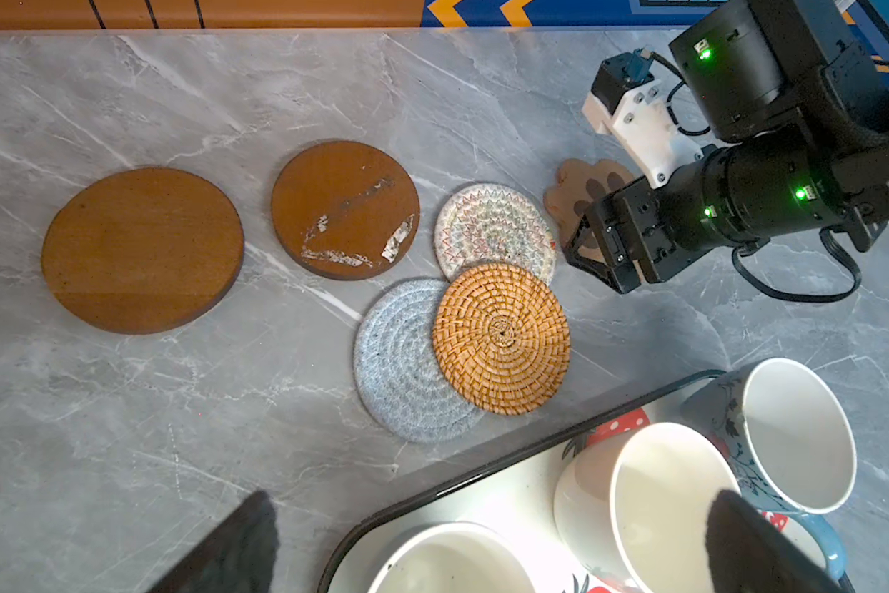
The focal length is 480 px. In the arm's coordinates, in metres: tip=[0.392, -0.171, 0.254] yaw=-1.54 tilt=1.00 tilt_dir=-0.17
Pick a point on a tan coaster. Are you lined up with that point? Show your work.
Tan coaster: pixel (142, 256)
Going straight down, the gripper lands at: (375, 530)
Error right in the picture ≈ -0.162 m
Error up in the picture ≈ 0.145 m
Picture right, in the arm's axes = (cos(yaw), sin(yaw)) = (cos(-1.54), sin(-1.54)) = (0.031, -1.000)
Picture up, in the arm's axes = (-sin(yaw), cos(yaw)) = (1.000, 0.031)
Move = error right × picture right + error up × picture up = -0.162 × (0.031, -1.000) + 0.145 × (1.000, 0.031) = (0.140, 0.166) m
New position = tip + move = (0.392, -0.171) + (0.140, 0.166) = (0.532, -0.005) m
Length of the move = √(0.140² + 0.166²) = 0.217 m
Lined up (within 0.02 m)? 0.217 ≥ 0.02, so no
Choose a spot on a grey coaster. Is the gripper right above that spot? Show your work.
Grey coaster: pixel (414, 402)
Going straight down, the gripper lands at: (375, 530)
Error right in the picture ≈ 0.019 m
Error up in the picture ≈ 0.071 m
Picture right, in the arm's axes = (cos(yaw), sin(yaw)) = (cos(-1.54), sin(-1.54)) = (0.031, -1.000)
Picture up, in the arm's axes = (-sin(yaw), cos(yaw)) = (1.000, 0.031)
Move = error right × picture right + error up × picture up = 0.019 × (0.031, -1.000) + 0.071 × (1.000, 0.031) = (0.072, -0.017) m
New position = tip + move = (0.392, -0.171) + (0.072, -0.017) = (0.464, -0.188) m
Length of the move = √(0.072² + (-0.017)²) = 0.074 m
Lined up (within 0.02 m)? 0.074 ≥ 0.02, so no
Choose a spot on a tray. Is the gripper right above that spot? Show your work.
Tray: pixel (504, 494)
Going straight down, the gripper lands at: (375, 530)
Error right in the picture ≈ 0.084 m
Error up in the picture ≈ 0.018 m
Picture right, in the arm's axes = (cos(yaw), sin(yaw)) = (cos(-1.54), sin(-1.54)) = (0.031, -1.000)
Picture up, in the arm's axes = (-sin(yaw), cos(yaw)) = (1.000, 0.031)
Move = error right × picture right + error up × picture up = 0.084 × (0.031, -1.000) + 0.018 × (1.000, 0.031) = (0.021, -0.083) m
New position = tip + move = (0.392, -0.171) + (0.021, -0.083) = (0.413, -0.254) m
Length of the move = √(0.021² + (-0.083)²) = 0.086 m
Lined up (within 0.02 m)? 0.086 ≥ 0.02, so no
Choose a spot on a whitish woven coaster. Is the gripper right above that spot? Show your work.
Whitish woven coaster: pixel (490, 226)
Going straight down, the gripper lands at: (375, 530)
Error right in the picture ≈ 0.073 m
Error up in the picture ≈ 0.209 m
Picture right, in the arm's axes = (cos(yaw), sin(yaw)) = (cos(-1.54), sin(-1.54)) = (0.031, -1.000)
Picture up, in the arm's axes = (-sin(yaw), cos(yaw)) = (1.000, 0.031)
Move = error right × picture right + error up × picture up = 0.073 × (0.031, -1.000) + 0.209 × (1.000, 0.031) = (0.211, -0.067) m
New position = tip + move = (0.392, -0.171) + (0.211, -0.067) = (0.603, -0.238) m
Length of the move = √(0.211² + (-0.067)²) = 0.221 m
Lined up (within 0.02 m)? 0.221 ≥ 0.02, so no
